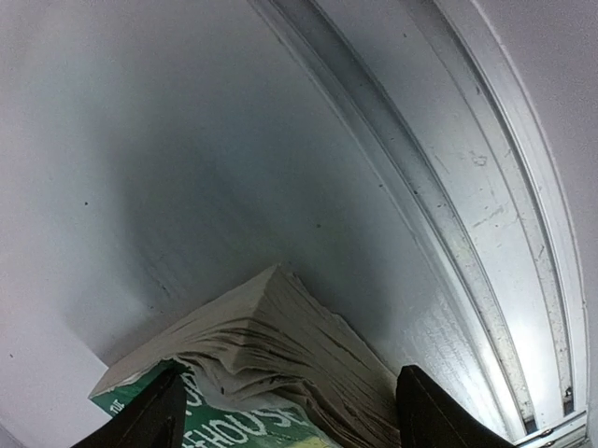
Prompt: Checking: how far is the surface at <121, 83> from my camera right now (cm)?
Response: The range from the camera to the surface at <121, 83> is 7.6 cm.

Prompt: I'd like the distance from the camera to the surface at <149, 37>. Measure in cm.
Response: The distance between the lens and the surface at <149, 37> is 7.0 cm.

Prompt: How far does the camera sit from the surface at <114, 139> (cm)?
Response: In camera coordinates, the surface at <114, 139> has a depth of 8.4 cm.

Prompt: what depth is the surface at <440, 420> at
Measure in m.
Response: In camera coordinates, the surface at <440, 420> has a depth of 0.064 m.

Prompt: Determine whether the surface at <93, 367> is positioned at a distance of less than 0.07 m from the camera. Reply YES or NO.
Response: NO

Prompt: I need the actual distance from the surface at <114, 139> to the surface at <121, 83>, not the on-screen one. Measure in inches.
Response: A straight line from the surface at <114, 139> to the surface at <121, 83> would be 0.7 in long.

